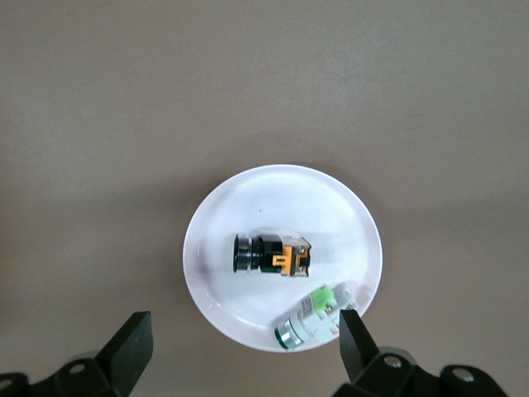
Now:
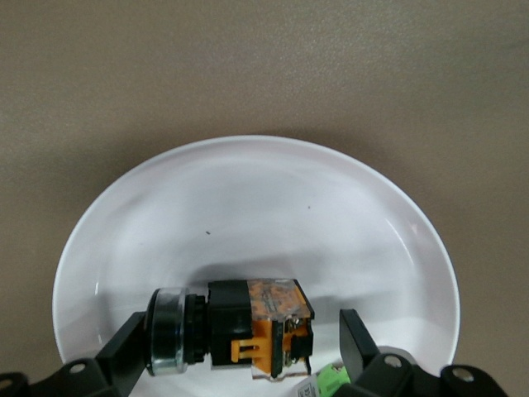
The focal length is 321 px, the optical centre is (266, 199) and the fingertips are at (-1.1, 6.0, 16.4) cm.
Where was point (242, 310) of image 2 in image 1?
[278, 243]
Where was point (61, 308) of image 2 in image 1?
[190, 241]
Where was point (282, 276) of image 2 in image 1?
[296, 235]
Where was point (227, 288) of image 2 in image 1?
[270, 236]
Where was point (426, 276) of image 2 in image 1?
[367, 236]
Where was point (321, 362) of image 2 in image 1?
[314, 286]
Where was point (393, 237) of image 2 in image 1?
[352, 217]
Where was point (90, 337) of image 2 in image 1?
[199, 257]
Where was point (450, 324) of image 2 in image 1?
[378, 259]
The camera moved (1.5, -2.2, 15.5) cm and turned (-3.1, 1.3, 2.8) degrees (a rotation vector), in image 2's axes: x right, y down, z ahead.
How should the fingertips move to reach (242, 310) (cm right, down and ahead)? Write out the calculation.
In image 1: (278, 243)
Lens distortion: small
With the camera's turn undone = (278, 243) rotated by (3.1, -1.3, -2.8) degrees = (272, 225)
Parallax in y = 225 - 310 = -85 px
Pixels from centre = 225 - 199 = 26 px
Depth = (focal length × move down - pixels from centre × move ahead) / parallax = (321 × (-2.2) - 26 × 15.5) / (-85) = (-706.2 - 403) / (-85) = -1109.2 / (-85) = 13.0 cm
Right of the camera = (x - centre x) × depth / focal length = (242 - 266) × 13.0 / 321 = -1.0 cm
Down from the camera = (y - centre y) × depth / focal length = (310 - 199) × 13.0 / 321 = 4.5 cm
Offset = (right, down, depth) - fingertips = (-1.0, 4.5, 13.0) - (-1.1, 6.0, 16.4) = (0.1, -1.5, -3.4) cm
Would closing now pinch that exact spot? maybe
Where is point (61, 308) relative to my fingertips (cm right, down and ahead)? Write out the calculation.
In image 1: (190, 241)
Lens distortion: small
With the camera's turn undone = (190, 241) rotated by (3.1, -1.3, -2.8) degrees = (184, 227)
Parallax in x = 184 - 61 = 123 px
Pixels from centre = 184 - 266 = -82 px
Depth = (focal length × move right - pixels from centre × move ahead) / parallax = (321 × 1.5 - (-82) × 15.5) / 123 = (481.5 - (-1271)) / 123 = 1752.5 / 123 = 14.2 cm
Right of the camera ≈ -9.2 cm
Down from the camera ≈ 4.9 cm
Offset = (right, down, depth) - fingertips = (-9.2, 4.9, 14.2) - (-1.1, 6.0, 16.4) = (-8.1, -1.1, -2.2) cm
Would closing now pinch that exact spot? no
